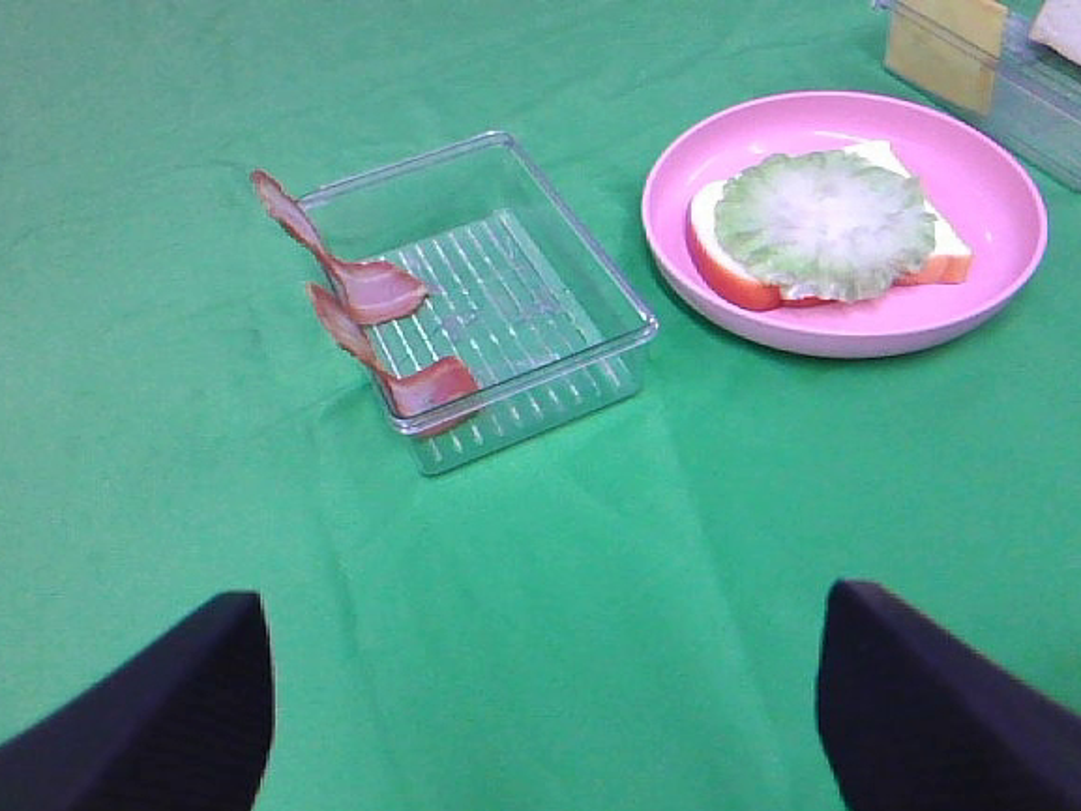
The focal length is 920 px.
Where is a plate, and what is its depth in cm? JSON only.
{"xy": [980, 188], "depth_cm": 52.5}
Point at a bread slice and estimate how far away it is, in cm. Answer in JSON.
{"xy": [947, 266], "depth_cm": 48.8}
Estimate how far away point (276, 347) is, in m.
0.511
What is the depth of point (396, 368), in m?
0.492
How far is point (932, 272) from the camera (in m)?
0.490
